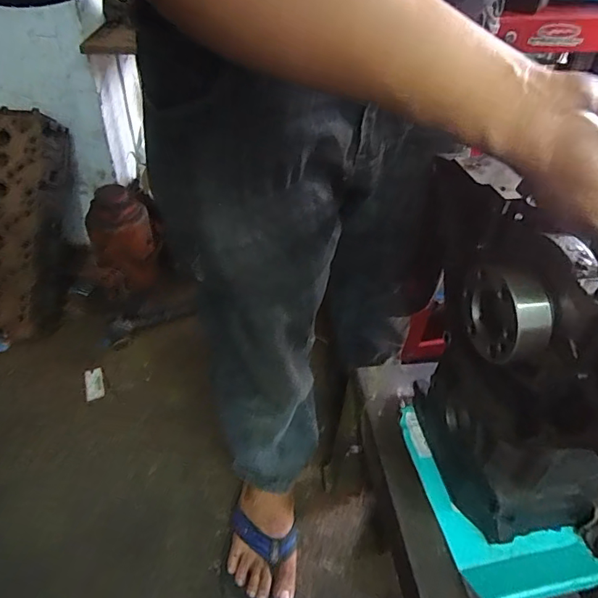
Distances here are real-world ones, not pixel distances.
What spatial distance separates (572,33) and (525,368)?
45.5cm

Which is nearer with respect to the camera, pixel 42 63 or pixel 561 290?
pixel 561 290

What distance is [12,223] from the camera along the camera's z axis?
0.957m

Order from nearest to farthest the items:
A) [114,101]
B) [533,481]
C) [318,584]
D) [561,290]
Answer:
1. [561,290]
2. [533,481]
3. [318,584]
4. [114,101]

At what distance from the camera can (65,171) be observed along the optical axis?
104.4cm

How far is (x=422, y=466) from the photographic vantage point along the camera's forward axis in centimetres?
55.8

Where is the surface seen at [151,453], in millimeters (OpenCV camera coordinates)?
(-278, 284, 873)

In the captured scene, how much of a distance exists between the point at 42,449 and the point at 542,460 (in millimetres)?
839

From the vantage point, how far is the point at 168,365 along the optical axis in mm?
988

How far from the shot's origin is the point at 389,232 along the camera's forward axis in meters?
0.560

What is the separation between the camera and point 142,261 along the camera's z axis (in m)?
1.079

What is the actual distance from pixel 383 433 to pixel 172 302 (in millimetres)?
651

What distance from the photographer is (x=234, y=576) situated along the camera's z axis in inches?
28.67

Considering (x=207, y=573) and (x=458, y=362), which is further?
(x=207, y=573)

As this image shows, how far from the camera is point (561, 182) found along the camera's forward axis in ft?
0.816

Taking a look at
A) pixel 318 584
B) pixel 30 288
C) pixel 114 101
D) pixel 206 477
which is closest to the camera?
pixel 318 584

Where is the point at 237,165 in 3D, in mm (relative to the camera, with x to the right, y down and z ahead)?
(-52, -112, 370)

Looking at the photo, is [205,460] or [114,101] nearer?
[205,460]

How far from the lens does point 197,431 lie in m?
0.906

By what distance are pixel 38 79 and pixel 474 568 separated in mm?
1165

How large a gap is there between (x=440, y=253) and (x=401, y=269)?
0.059m

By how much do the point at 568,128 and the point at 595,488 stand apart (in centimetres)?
34.6

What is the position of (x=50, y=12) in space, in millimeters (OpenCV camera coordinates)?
(-517, -596, 870)
